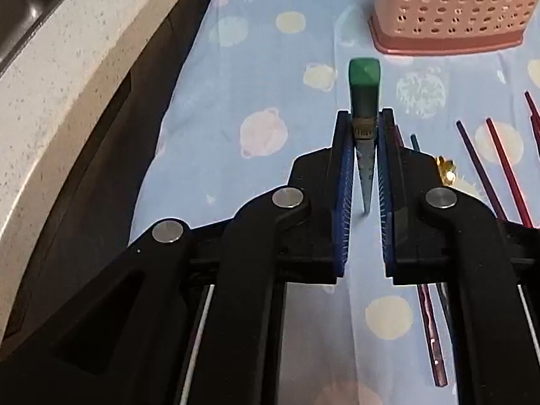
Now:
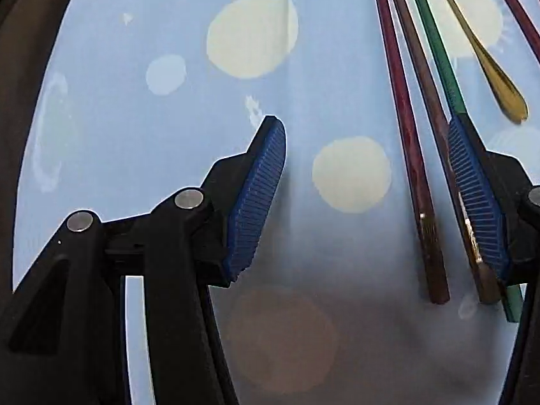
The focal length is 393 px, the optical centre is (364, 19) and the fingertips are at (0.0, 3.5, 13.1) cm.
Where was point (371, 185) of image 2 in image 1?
[400, 324]
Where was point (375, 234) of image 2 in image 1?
[402, 352]
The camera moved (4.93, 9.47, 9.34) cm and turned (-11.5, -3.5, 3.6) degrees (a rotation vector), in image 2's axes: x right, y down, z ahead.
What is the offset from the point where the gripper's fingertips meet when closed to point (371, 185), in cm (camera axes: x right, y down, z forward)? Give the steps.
Same point in image 1: (400, 324)
Lens distortion: too large to triangulate
Estimated depth ≈ 15.7 cm
Right of the camera ≈ 0.3 cm
Down from the camera ≈ 7.1 cm
Offset = (right, down, depth) - fingertips = (0.3, 7.1, 15.7) - (0.0, 3.5, 13.1) = (0.3, 3.6, 2.6) cm
Would the fingertips close on that exact spot? no
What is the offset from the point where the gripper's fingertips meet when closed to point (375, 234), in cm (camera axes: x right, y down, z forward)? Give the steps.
Same point in image 1: (402, 352)
Lens distortion: too large to triangulate
Estimated depth ≈ 14.4 cm
Right of the camera ≈ 0.5 cm
Down from the camera ≈ 8.8 cm
Offset = (right, down, depth) - fingertips = (0.5, 8.8, 14.4) - (0.0, 3.5, 13.1) = (0.5, 5.3, 1.3) cm
Would the fingertips close on that exact spot? no
